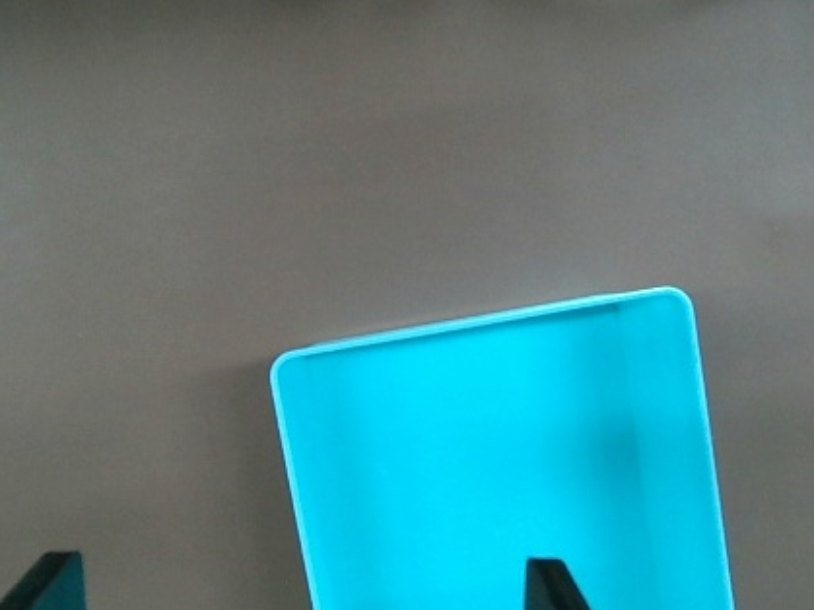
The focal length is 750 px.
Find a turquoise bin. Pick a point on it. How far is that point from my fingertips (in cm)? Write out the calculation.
Where the fingertips would meet: at (310, 573), depth ≈ 16.4 cm
Turquoise bin: at (457, 451), depth ≈ 52.3 cm
Ahead = object depth − fingertip depth = 52.3 − 16.4 = 35.9 cm
Right of the fingertips ≈ 7.8 cm
Down from the fingertips ≈ 4.6 cm
Distance = √(ahead² + right² + down²) = √(35.9² + 7.8² + 4.6²) = 37.0 cm
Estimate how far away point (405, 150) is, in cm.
51.5
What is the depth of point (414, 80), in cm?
51.2
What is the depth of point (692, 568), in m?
0.460
